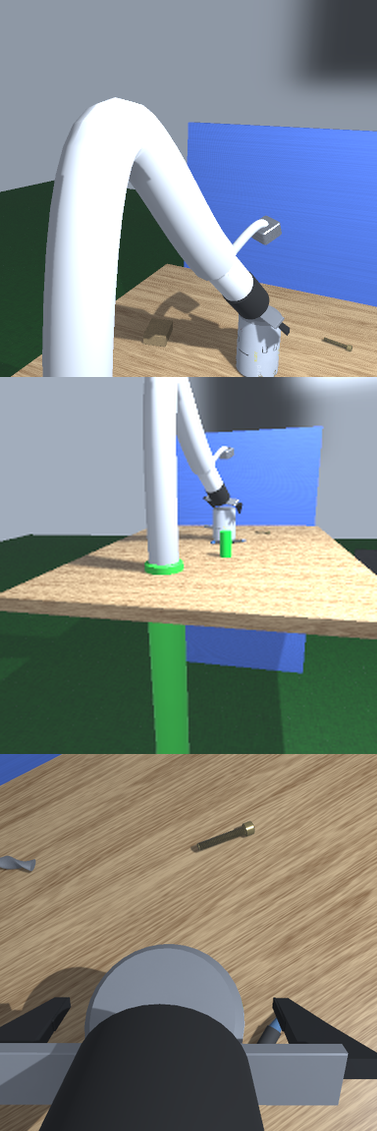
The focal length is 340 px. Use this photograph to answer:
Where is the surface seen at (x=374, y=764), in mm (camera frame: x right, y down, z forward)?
(185, -177, 336)

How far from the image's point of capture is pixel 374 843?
0.987 ft

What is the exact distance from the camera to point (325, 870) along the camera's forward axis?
0.296 metres

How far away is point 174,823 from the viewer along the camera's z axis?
0.339m

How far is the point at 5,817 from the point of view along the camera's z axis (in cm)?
37.2

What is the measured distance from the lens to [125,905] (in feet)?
1.010

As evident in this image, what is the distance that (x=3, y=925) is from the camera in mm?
316

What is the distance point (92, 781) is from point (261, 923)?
0.822 ft

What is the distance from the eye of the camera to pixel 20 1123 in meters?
0.246

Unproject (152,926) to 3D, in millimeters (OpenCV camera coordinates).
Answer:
(-31, -13, 296)

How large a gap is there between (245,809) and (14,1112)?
0.325 metres

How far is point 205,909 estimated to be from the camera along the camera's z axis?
29.6cm

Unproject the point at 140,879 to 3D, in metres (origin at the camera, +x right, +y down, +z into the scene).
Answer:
(-0.045, -0.059, 0.317)

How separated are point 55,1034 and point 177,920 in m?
0.135

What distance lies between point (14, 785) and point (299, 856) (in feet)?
1.067

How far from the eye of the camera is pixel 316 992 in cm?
25.6
